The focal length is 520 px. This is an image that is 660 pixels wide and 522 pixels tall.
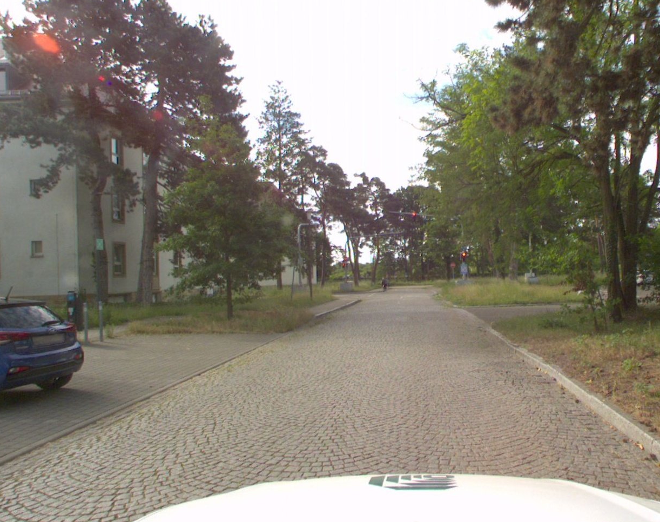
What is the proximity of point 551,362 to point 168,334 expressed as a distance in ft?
39.8

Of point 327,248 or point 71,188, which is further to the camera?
point 327,248

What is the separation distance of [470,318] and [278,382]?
41.6 feet

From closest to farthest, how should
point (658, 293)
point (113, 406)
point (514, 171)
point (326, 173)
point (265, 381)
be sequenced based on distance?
1. point (113, 406)
2. point (265, 381)
3. point (658, 293)
4. point (514, 171)
5. point (326, 173)

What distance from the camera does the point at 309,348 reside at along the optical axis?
1190 cm

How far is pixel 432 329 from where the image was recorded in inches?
590

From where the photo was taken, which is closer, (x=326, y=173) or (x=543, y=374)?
(x=543, y=374)

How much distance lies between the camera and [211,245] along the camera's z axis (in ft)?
69.5

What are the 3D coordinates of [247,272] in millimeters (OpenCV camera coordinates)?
(-2756, 412, 18951)

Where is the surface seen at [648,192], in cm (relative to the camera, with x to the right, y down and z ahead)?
(882, -187, 1337)

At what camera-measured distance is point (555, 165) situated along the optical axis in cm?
1455

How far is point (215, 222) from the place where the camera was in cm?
2024

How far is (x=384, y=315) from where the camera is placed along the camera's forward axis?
21.0 meters

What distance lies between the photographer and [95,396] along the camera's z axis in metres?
8.39

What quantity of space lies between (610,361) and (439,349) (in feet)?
13.5

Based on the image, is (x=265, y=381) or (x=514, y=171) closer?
(x=265, y=381)

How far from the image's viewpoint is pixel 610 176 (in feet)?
44.1

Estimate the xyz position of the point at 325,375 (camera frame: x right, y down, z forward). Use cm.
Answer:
(-2, 180, 838)

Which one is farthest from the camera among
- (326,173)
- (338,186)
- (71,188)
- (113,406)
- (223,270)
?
(338,186)

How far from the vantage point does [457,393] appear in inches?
264

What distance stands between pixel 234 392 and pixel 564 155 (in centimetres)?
1079

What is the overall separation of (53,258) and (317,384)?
94.2 feet

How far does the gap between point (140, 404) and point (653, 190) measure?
1340 centimetres
